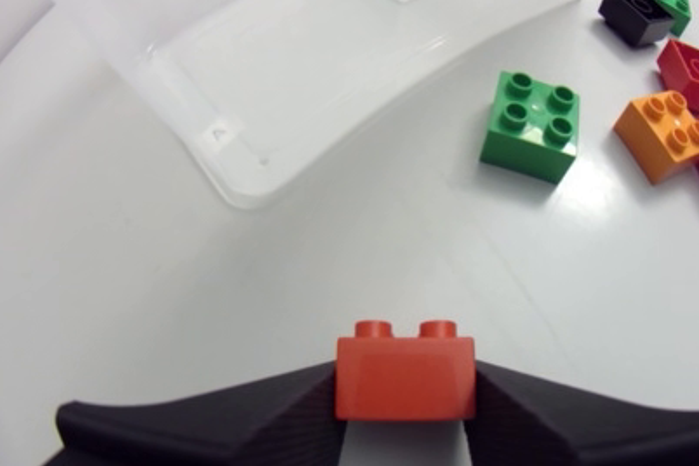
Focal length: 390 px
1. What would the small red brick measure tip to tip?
1.2 in
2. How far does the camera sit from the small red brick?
3.3 in
